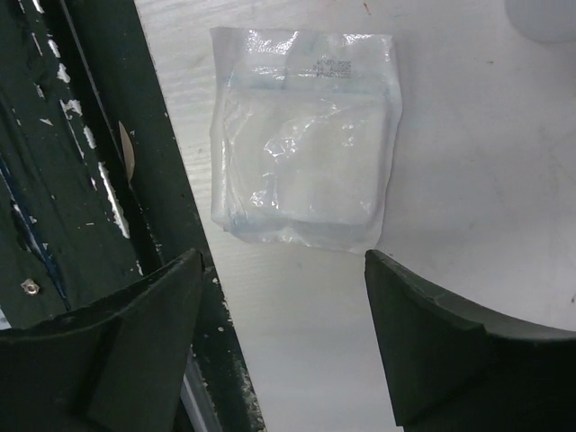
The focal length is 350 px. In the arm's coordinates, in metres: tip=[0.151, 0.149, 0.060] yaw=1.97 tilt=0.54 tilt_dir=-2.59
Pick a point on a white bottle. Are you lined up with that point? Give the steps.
White bottle: at (543, 20)
Going straight down, the gripper lands at: (291, 218)
Offset right in the image ~ 0.110 m
Offset up in the image ~ 0.096 m
Image right, in the arm's axes = (cos(yaw), sin(yaw)) = (cos(1.97), sin(1.97)) = (-0.389, 0.921)
Image up, in the arm's axes = (-sin(yaw), cos(yaw)) = (-0.921, -0.389)
Move = offset right * image right + offset up * image up = 0.110 * (-0.389, 0.921) + 0.096 * (-0.921, -0.389) = (-0.131, 0.064) m
New position = tip + move = (0.151, 0.149) + (-0.131, 0.064) = (0.020, 0.213) m
Distance to move = sqrt((-0.131)**2 + 0.064**2) = 0.146 m
Lined up (within 0.02 m)? 0.146 >= 0.02, so no
